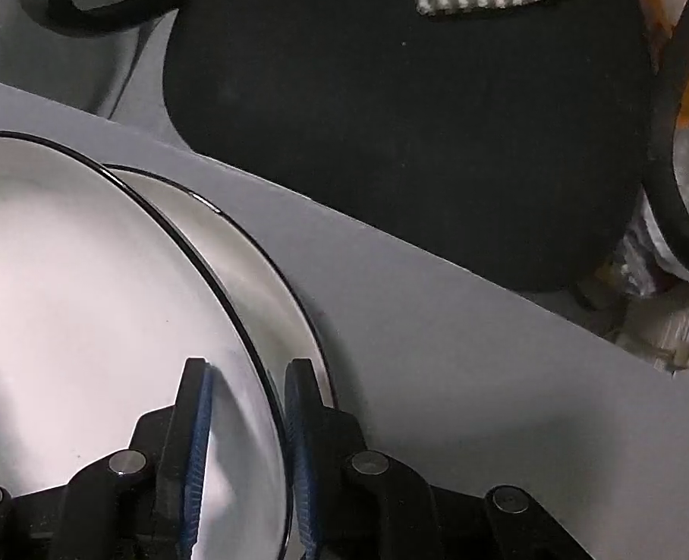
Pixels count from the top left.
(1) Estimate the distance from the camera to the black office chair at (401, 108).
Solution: 35.9 cm
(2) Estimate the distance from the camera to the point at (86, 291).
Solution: 12.1 cm
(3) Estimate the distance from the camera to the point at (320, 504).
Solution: 7.3 cm
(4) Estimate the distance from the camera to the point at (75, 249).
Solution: 11.6 cm
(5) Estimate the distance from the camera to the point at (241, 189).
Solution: 15.4 cm
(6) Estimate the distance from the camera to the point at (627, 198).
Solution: 34.0 cm
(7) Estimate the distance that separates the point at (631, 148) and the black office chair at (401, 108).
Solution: 20.9 cm
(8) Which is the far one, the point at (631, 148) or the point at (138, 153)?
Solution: the point at (631, 148)
